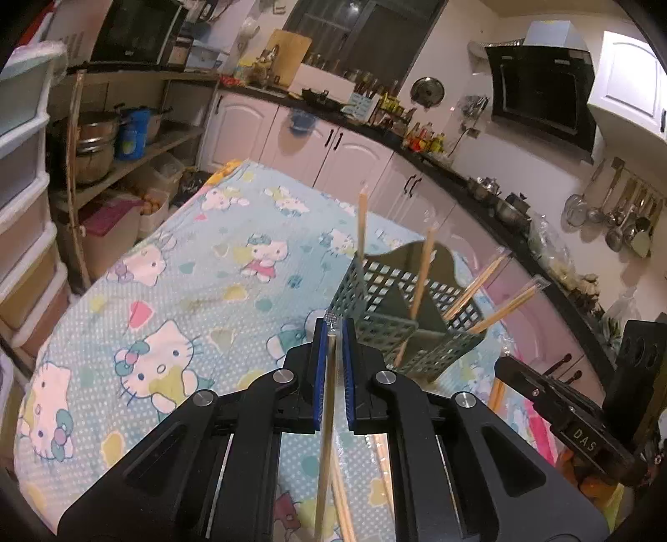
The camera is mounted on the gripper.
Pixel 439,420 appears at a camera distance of 0.06 m.
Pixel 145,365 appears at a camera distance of 0.18 m.
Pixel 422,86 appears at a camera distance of 1.71 m.
